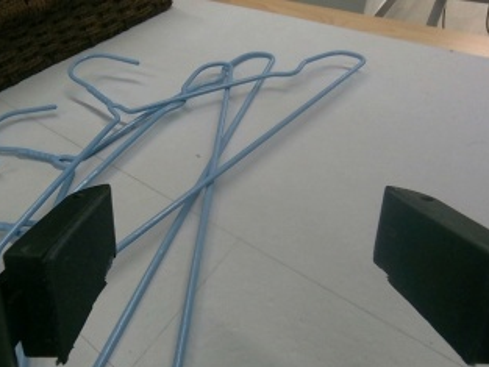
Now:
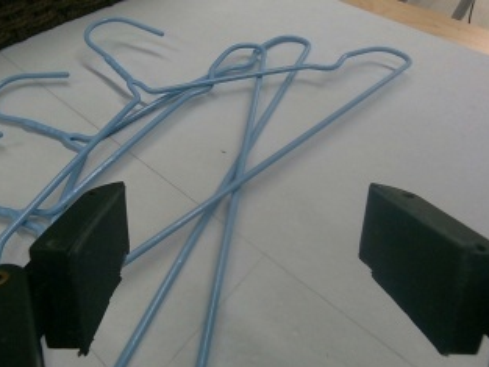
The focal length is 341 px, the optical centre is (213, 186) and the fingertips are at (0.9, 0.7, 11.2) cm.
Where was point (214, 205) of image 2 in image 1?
[191, 201]
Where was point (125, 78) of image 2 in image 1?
[106, 103]
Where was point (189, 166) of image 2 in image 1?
[167, 170]
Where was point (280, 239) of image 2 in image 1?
[253, 224]
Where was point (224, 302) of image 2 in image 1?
[203, 283]
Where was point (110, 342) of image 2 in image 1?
[98, 328]
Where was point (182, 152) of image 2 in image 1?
[160, 160]
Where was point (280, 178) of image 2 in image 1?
[250, 172]
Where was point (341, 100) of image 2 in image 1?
[304, 101]
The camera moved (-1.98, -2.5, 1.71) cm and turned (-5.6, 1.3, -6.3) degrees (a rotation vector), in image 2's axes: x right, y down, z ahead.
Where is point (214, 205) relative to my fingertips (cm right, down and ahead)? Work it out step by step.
Match in image 1: (191, 201)
Lens distortion: small
Without the rotation = (191, 201) rotated by (5.6, -1.3, 6.3) degrees = (184, 165)
Shift in y = 165 - 205 = -40 px
Pixels from centre = 165 - 186 = -21 px
Depth = (focal length · move down - pixels from centre · move ahead) / shift = (341 · (-2.5) - (-21) · 1.71) / (-40) = (-852.5 - (-35.91)) / (-40) = -816.59 / (-40) = 20.4 cm
Right of the camera = (x - centre x) · depth / focal length = (214 - 213) · 20.4 / 341 = 0.1 cm
Down from the camera = (y - centre y) · depth / focal length = (205 - 186) · 20.4 / 341 = 1.1 cm
From the fingertips = (right, down, depth) - fingertips = (0.1, 1.1, 20.4) - (0.9, 0.7, 11.2) = (-0.8, 0.4, 9.2) cm
Between the fingers? no
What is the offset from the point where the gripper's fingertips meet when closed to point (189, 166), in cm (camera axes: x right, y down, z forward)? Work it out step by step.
Match in image 1: (167, 170)
Lens distortion: small
Without the rotation = (167, 170) rotated by (5.6, -1.3, 6.3) degrees = (163, 131)
Shift in y = 131 - 166 = -35 px
Pixels from centre = 131 - 186 = -55 px
Depth = (focal length · move down - pixels from centre · move ahead) / shift = (341 · (-2.5) - (-55) · 1.71) / (-35) = (-852.5 - (-94.05)) / (-35) = -758.45 / (-35) = 21.7 cm
Right of the camera = (x - centre x) · depth / focal length = (189 - 213) · 21.7 / 341 = -1.5 cm
Down from the camera = (y - centre y) · depth / focal length = (166 - 186) · 21.7 / 341 = -1.3 cm
From the fingertips = (right, down, depth) - fingertips = (-1.5, -1.3, 21.7) - (0.9, 0.7, 11.2) = (-2.4, -2.0, 10.5) cm
Between the fingers? no
